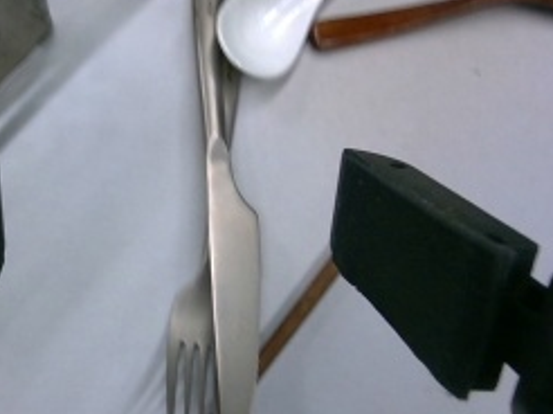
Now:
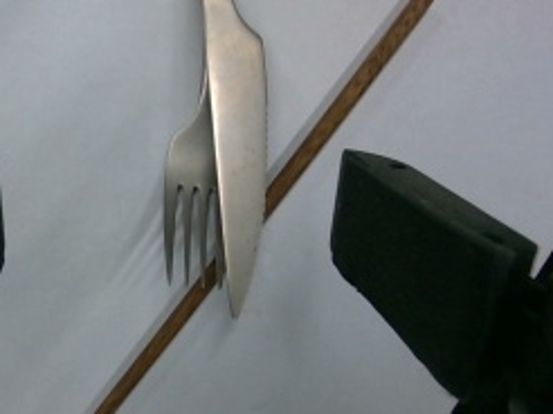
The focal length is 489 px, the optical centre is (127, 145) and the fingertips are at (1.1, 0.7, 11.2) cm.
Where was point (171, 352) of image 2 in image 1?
out of view
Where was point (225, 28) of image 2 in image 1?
[225, 203]
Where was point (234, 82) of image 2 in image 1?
[232, 255]
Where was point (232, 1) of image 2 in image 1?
[232, 177]
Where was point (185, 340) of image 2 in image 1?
out of view
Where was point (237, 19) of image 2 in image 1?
[235, 194]
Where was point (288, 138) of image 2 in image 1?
[280, 300]
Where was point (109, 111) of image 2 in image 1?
[121, 268]
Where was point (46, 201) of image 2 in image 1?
[61, 351]
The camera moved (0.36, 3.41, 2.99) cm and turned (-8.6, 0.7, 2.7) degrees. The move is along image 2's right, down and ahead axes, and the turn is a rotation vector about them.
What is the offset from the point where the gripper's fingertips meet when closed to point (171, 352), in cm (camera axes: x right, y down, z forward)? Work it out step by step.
Match in image 1: out of view, so can't triangulate
Depth ≈ 17.1 cm
Right of the camera = (x - centre x) * depth / focal length = (171 - 127) * 17.1 / 489 = 1.5 cm
Down from the camera = (y - centre y) * depth / focal length = (352 - 145) * 17.1 / 489 = 7.2 cm
Offset = (right, down, depth) - fingertips = (1.5, 7.2, 17.1) - (1.1, 0.7, 11.2) = (0.4, 6.5, 5.9) cm
Between the fingers? no
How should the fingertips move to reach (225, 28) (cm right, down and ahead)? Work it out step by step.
Match in image 1: (225, 203)
Lens distortion: small
Corrected for the turn = (225, 203) rotated by (8.6, -0.7, -2.7) degrees = (219, 125)
Parallax in y = 125 - 28 = 97 px
Pixels from centre = 125 - 145 = -20 px
Depth = (focal length * move down - pixels from centre * move ahead) / parallax = (489 * 3.41 - (-20) * 2.99) / 97 = (1667.49 - (-59.8)) / 97 = 1727.29 / 97 = 17.8 cm
Right of the camera = (x - centre x) * depth / focal length = (225 - 127) * 17.8 / 489 = 3.6 cm
Down from the camera = (y - centre y) * depth / focal length = (28 - 145) * 17.8 / 489 = -4.3 cm
Offset = (right, down, depth) - fingertips = (3.6, -4.3, 17.8) - (1.1, 0.7, 11.2) = (2.5, -5.0, 6.6) cm
Between the fingers? no
